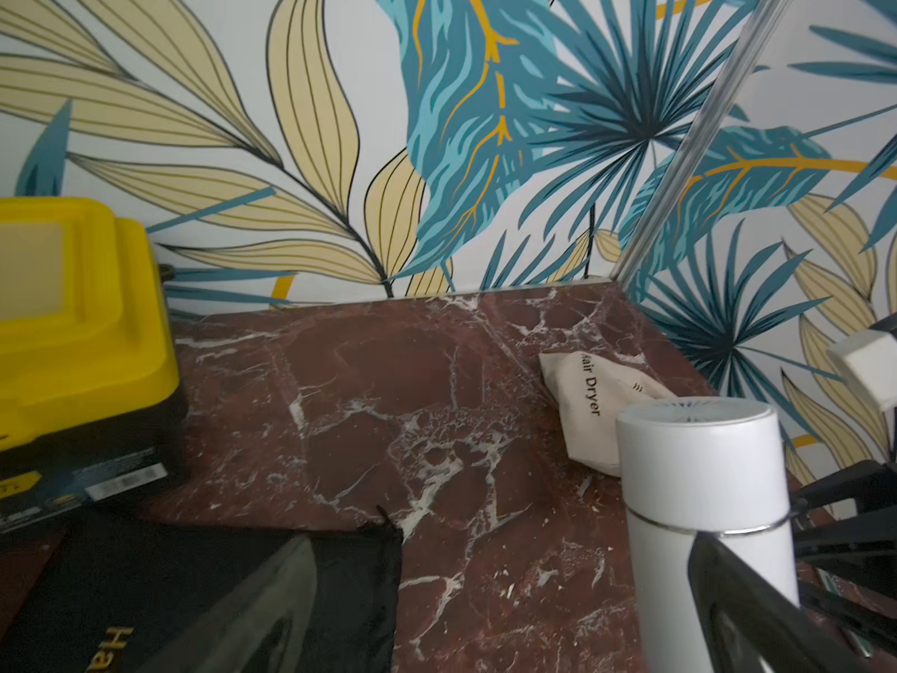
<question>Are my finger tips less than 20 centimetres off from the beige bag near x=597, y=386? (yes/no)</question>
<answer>no</answer>
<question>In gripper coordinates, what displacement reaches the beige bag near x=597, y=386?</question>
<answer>12.1 centimetres to the right, 18.1 centimetres down, 33.4 centimetres forward</answer>
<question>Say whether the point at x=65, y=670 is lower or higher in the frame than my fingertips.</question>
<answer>lower</answer>
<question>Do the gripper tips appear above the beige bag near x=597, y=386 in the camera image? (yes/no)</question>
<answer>no</answer>
